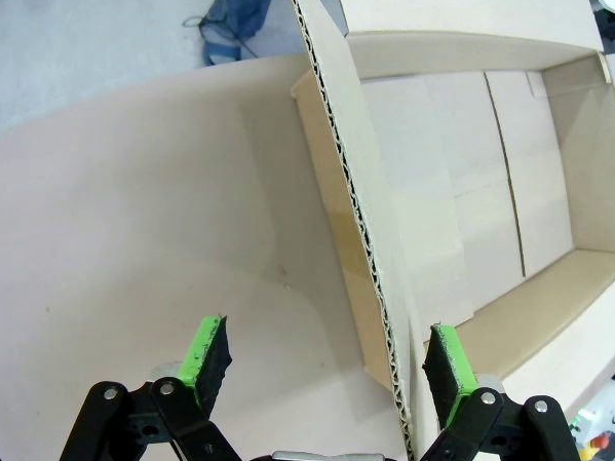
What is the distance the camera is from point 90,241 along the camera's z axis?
246mm

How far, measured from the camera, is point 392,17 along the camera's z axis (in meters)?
0.192

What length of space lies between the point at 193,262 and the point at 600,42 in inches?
18.86

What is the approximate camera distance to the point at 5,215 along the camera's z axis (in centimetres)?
22.2

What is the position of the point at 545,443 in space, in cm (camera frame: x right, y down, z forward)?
(6.0, 5.3, 6.9)

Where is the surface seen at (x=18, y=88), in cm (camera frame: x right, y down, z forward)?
(-23.1, -11.5, 21.9)

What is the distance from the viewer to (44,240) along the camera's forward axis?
234 mm

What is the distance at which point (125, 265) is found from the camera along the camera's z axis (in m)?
0.255

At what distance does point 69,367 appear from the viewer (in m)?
0.240

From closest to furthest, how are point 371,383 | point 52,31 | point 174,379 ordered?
point 174,379 → point 52,31 → point 371,383

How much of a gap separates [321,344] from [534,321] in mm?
199

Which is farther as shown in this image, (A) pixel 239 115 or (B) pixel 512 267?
(B) pixel 512 267

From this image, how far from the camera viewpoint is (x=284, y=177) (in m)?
0.292

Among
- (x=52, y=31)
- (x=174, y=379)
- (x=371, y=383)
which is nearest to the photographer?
(x=174, y=379)

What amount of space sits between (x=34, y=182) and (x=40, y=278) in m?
0.074

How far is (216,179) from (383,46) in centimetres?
15.4

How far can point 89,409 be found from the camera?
7.8 centimetres

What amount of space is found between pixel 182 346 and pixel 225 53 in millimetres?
235

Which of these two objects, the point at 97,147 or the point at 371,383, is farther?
the point at 371,383

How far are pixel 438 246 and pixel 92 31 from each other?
35.7 centimetres

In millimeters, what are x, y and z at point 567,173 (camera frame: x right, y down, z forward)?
(333, -76, 394)

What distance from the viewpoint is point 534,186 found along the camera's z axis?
37.7cm

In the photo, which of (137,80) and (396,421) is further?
(396,421)
